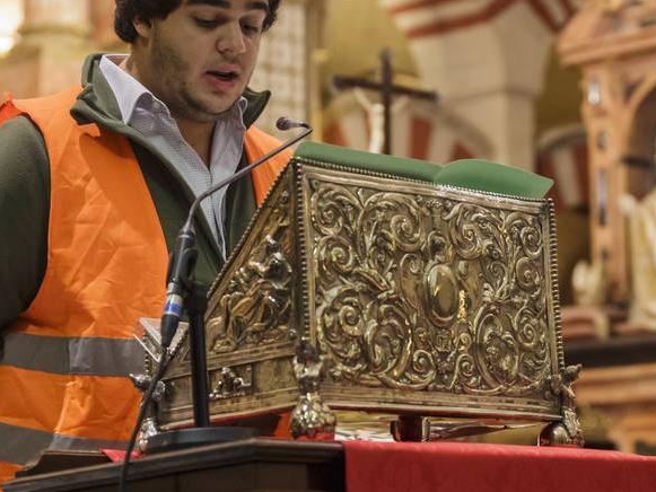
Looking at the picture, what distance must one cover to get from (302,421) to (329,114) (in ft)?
45.9

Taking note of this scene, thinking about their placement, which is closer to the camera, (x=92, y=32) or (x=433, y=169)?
(x=433, y=169)

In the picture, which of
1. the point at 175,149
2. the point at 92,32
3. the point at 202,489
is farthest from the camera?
the point at 92,32

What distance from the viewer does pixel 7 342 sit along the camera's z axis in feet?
7.11

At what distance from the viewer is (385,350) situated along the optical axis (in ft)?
6.52

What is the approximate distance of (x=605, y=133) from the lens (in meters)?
10.1

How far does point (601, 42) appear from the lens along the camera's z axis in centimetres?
998

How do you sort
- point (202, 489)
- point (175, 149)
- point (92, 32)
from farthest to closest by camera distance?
point (92, 32)
point (175, 149)
point (202, 489)

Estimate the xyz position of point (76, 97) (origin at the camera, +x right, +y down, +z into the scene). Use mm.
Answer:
(-279, -164, 2224)

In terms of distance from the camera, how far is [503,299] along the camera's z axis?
212cm

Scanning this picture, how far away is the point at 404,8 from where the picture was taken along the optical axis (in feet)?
51.5

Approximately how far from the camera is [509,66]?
1519 centimetres

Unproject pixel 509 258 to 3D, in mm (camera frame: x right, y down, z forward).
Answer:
(192, 14, 2136)

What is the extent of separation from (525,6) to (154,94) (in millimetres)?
13354

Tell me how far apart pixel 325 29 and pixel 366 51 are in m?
0.44

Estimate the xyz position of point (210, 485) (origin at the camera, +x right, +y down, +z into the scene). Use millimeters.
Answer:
(-108, 220, 1854)

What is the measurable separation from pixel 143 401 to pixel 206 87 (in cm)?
37

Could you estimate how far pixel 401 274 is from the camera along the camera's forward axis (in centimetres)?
202

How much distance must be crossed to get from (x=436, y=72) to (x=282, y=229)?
13648 millimetres

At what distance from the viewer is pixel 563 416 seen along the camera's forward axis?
2.15m

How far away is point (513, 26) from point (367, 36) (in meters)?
1.91

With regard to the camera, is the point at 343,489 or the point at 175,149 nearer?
the point at 343,489

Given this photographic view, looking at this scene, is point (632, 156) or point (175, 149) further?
point (632, 156)
